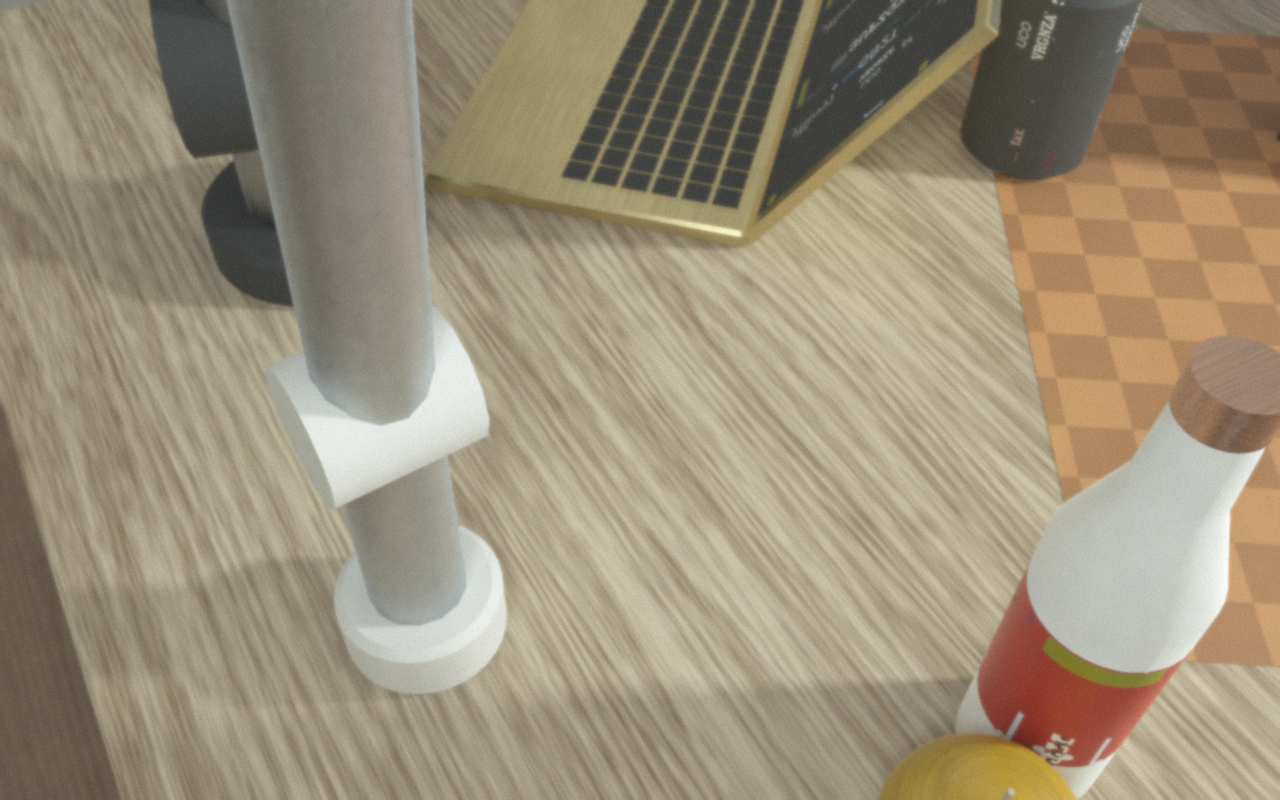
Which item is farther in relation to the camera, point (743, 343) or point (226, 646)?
point (743, 343)

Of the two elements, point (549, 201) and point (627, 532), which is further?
point (549, 201)

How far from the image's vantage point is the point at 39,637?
4.906 feet

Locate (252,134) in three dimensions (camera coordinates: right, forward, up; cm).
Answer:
(-19.4, 59.4, 13.3)

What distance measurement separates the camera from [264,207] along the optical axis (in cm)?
64.9

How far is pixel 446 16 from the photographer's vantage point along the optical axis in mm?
870

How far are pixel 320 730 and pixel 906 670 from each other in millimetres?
255

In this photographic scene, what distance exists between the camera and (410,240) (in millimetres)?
334

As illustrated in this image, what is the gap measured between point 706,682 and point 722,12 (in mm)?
529

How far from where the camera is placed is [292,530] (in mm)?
568

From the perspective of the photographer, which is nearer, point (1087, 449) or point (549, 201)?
point (1087, 449)

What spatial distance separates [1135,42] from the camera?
0.865 metres

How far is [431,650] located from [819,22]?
1.778ft

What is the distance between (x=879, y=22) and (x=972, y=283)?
167mm

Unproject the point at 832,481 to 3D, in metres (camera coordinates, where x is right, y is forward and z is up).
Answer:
(0.096, 0.595, -0.041)

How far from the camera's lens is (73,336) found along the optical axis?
0.650 m

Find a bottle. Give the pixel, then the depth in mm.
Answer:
[1129, 572], 374 mm

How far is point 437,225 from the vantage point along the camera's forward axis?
2.352 ft
